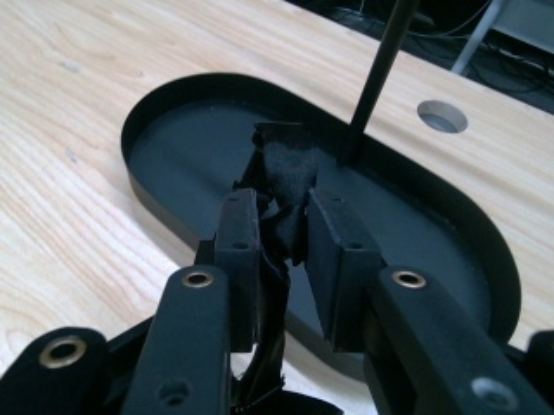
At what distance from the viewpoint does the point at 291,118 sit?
333 mm

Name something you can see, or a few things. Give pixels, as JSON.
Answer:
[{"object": "black strap", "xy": [283, 184]}]

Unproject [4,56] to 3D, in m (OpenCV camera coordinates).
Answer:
(-0.271, -0.151, 0.352)

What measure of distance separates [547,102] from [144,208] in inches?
72.87

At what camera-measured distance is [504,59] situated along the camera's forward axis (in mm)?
1773

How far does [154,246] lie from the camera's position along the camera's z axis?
250 millimetres

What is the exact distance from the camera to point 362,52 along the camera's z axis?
1.432 ft

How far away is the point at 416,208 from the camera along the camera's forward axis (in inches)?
11.72

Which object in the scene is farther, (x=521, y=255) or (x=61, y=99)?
(x=61, y=99)

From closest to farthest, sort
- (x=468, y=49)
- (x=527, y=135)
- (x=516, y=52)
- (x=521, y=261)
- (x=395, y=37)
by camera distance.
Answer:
1. (x=395, y=37)
2. (x=521, y=261)
3. (x=527, y=135)
4. (x=468, y=49)
5. (x=516, y=52)

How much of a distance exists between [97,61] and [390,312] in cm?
39.6

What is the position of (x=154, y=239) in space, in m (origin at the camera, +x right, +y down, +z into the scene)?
(-0.084, 0.022, 0.253)

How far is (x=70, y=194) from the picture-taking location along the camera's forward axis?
0.265 metres

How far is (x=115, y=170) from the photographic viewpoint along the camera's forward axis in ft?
0.933

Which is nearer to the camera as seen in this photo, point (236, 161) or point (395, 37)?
point (395, 37)

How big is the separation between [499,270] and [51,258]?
292mm

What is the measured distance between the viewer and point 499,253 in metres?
0.256

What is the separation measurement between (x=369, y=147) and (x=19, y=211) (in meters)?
0.262
